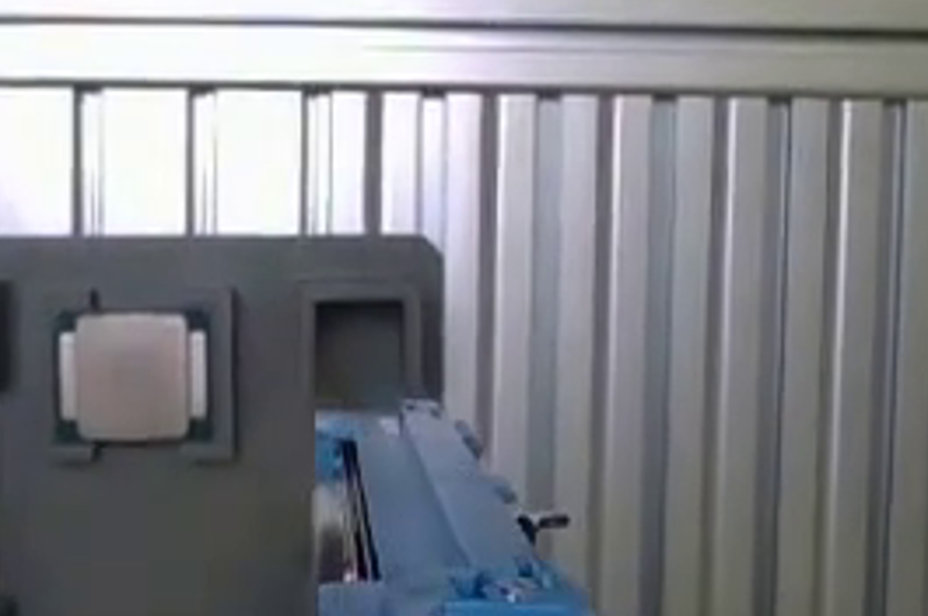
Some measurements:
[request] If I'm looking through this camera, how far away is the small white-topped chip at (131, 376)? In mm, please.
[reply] About 460 millimeters.
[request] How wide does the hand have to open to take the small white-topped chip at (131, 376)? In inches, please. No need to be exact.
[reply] About 2 inches.
